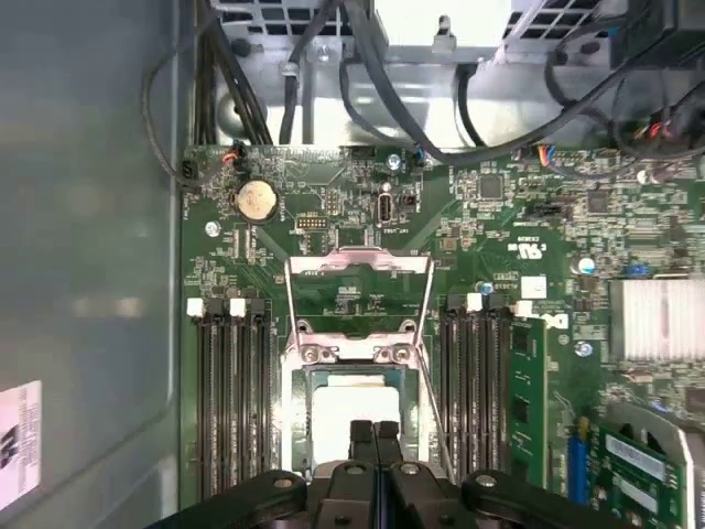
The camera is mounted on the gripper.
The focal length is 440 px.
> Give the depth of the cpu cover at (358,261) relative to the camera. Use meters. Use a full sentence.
Looking through the camera, the cpu cover at (358,261) is about 0.228 m away.
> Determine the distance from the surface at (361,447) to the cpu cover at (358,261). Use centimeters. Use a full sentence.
The real-world distance between the surface at (361,447) and the cpu cover at (358,261) is approximately 11.1 cm.
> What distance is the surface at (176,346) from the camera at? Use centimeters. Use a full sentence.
From the lens, the surface at (176,346) is about 22.1 cm away.
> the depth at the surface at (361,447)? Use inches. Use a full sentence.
The distance from the camera to the surface at (361,447) is 5.2 in.
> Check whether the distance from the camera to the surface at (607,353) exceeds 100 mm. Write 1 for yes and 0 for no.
1
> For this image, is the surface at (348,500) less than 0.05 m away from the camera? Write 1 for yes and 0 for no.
0
